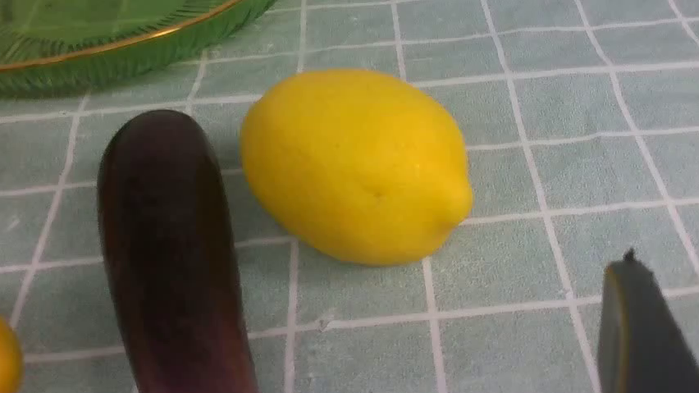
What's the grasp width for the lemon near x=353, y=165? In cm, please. 8.0
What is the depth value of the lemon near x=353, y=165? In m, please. 0.235
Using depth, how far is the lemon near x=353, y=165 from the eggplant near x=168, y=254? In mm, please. 61
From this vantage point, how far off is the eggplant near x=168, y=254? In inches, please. 8.6
